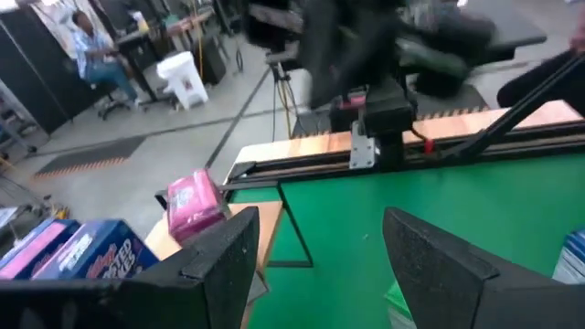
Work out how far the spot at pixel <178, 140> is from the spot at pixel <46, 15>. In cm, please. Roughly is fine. I get 321 cm.
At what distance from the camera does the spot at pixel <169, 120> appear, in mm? I'd estimate 3628 mm.
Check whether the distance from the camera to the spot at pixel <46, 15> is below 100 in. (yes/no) no
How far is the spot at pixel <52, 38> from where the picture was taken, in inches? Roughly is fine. Maybe 170 in.
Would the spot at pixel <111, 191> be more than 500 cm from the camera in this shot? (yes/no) no
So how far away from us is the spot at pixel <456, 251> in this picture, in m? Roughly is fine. Somewhere near 0.07 m.
